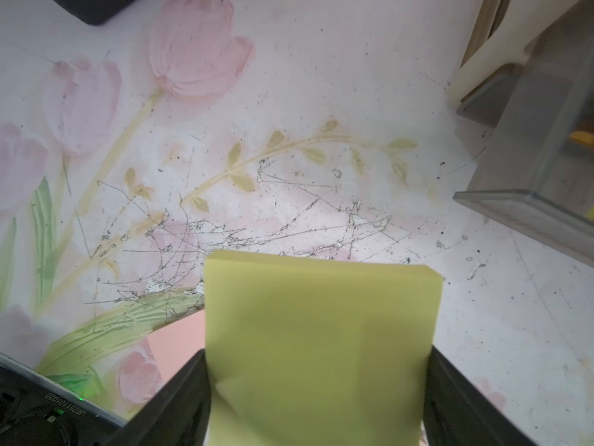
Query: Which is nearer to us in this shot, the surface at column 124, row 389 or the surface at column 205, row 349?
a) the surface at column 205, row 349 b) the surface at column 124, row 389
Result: a)
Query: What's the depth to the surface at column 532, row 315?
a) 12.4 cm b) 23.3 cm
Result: b)
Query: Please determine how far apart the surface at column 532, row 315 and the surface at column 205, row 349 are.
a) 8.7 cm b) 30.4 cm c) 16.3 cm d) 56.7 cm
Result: b)
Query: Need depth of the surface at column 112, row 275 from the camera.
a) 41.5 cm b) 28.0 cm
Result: b)
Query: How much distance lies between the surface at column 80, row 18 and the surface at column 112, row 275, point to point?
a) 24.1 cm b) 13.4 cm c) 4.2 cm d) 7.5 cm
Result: a)
